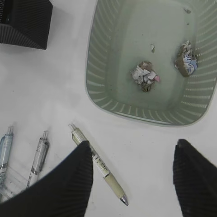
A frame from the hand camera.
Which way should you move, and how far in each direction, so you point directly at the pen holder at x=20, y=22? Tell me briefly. It needs 12.4 centimeters to the left and 4.8 centimeters up.
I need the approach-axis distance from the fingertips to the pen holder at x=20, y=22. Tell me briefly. Something like 17.3 centimeters.
